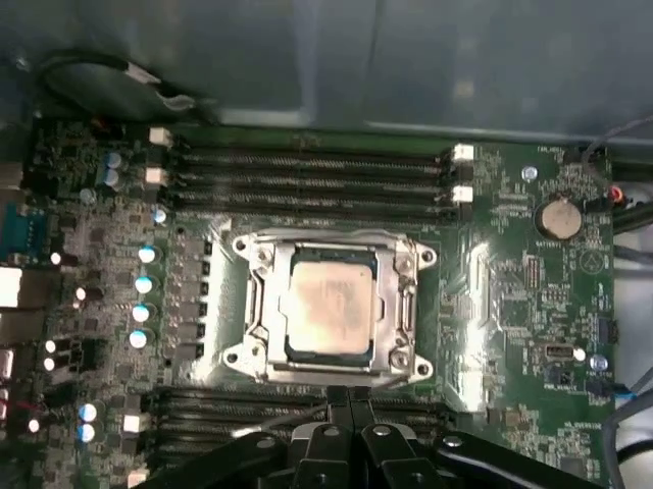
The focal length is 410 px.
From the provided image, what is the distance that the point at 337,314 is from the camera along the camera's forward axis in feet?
0.64

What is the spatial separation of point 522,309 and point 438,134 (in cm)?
9.8

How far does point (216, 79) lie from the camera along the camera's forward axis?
0.18m

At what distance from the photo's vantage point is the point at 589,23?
0.12 m

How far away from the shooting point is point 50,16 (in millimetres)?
136

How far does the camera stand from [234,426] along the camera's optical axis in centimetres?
19.4

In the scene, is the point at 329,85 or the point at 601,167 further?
the point at 601,167

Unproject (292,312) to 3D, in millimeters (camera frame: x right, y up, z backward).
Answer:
(-15, -30, -195)

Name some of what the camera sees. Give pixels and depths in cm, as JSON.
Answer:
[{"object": "silvery cpu cover", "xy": [405, 307], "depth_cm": 19.6}, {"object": "thin silvery rod", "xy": [281, 420], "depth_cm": 18.9}]

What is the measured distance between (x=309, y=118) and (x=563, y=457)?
0.684 ft

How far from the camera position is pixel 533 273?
204 mm

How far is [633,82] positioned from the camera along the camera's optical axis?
0.15 metres

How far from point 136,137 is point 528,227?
20.9cm

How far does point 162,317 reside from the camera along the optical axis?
201mm

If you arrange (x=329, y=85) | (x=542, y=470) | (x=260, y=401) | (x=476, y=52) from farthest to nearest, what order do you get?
(x=260, y=401)
(x=329, y=85)
(x=476, y=52)
(x=542, y=470)

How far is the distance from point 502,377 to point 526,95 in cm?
13.1

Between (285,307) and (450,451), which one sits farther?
(285,307)

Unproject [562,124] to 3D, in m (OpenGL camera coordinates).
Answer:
(0.115, 0.060, -0.193)
